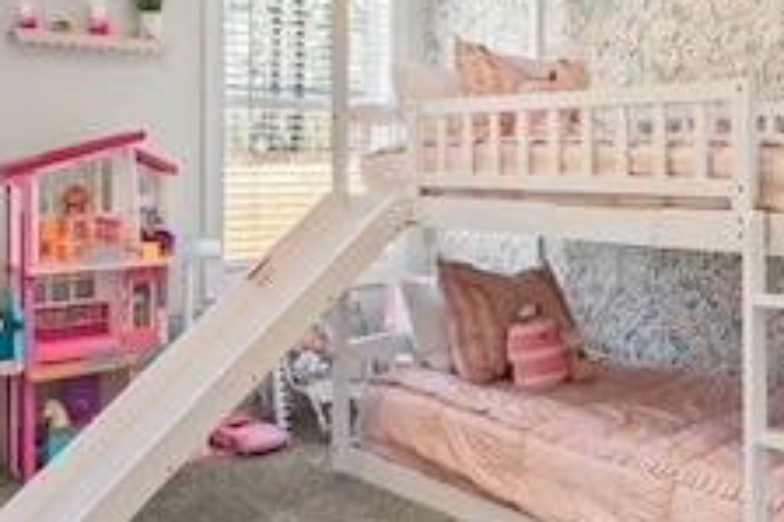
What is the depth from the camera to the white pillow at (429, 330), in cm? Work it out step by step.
Edges: (418, 277), (439, 370)
Real span parallel to the image plane ~ 35.1 cm
Apparent span = sqrt((439 - 418)**2 + (370 - 277)**2) = 95 px
Focal length ~ 1020 px
Distance from the camera = focal length * real span / apparent span = 1020 * 35.1 / 95 = 376.9 cm
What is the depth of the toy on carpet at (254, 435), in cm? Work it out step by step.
Edges: (214, 430), (288, 445)
Real span parallel to the image plane ~ 28.1 cm
Apparent span = sqrt((288 - 214)**2 + (445 - 430)**2) = 76 px
Distance from the camera = focal length * real span / apparent span = 1020 * 28.1 / 76 = 377.1 cm
